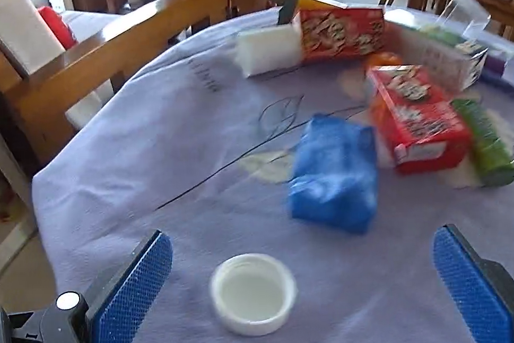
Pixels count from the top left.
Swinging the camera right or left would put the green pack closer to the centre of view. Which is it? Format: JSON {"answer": "right"}
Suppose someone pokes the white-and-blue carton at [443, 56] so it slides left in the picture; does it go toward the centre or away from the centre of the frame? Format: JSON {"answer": "toward the centre"}
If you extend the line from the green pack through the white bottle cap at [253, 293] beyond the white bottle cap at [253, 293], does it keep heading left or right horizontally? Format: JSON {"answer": "left"}
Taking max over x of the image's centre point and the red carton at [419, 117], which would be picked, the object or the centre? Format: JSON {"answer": "the object"}
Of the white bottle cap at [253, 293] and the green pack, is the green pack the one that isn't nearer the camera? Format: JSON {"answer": "yes"}
